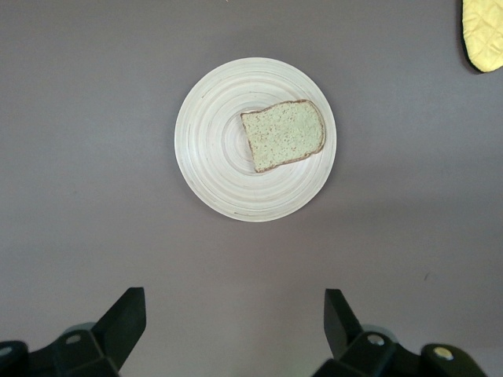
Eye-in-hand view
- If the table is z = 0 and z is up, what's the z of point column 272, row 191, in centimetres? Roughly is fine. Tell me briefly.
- Its height is 2 cm.
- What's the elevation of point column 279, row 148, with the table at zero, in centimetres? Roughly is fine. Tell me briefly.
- It's 4 cm up.
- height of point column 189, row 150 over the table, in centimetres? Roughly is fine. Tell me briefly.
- It's 3 cm up.
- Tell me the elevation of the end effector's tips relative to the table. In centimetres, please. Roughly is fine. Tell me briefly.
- The tips are 46 cm up.
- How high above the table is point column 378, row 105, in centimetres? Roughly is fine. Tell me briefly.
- It's 0 cm up.
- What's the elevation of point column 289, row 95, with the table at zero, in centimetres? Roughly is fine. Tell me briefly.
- Its height is 3 cm.
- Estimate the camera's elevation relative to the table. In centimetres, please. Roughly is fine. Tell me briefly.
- The camera is at 62 cm.
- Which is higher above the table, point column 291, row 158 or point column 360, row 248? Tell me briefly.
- It's point column 291, row 158.
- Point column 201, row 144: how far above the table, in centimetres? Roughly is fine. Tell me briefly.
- Its height is 2 cm.
